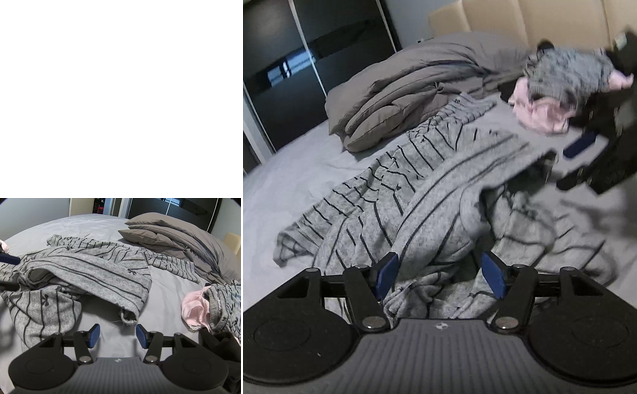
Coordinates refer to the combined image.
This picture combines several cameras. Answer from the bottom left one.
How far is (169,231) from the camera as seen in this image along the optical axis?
0.452 m

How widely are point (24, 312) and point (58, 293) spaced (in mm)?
65

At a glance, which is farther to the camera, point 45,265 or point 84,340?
point 45,265

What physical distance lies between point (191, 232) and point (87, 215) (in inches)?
47.48

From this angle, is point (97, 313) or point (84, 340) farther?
point (97, 313)

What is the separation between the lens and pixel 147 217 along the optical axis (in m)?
0.510

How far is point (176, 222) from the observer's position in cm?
46.5

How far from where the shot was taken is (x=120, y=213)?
6.372ft

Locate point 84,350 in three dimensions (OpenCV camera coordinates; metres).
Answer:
(-0.023, 0.033, 0.065)

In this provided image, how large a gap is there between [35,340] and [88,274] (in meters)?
0.131

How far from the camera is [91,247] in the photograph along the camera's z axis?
36.8 cm

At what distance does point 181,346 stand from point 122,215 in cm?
267.1

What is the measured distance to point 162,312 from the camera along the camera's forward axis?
245 mm

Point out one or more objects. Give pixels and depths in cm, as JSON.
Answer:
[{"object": "sleeve cuff", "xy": [128, 318], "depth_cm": 18.0}, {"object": "bunched grey duvet", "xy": [173, 238], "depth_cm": 45.9}, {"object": "light bedsheet", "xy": [164, 291], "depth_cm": 29.8}]

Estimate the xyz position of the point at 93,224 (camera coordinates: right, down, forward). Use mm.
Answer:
(-200, -571, 701)

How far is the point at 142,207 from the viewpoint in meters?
1.733

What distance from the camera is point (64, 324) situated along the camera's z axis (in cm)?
15.4
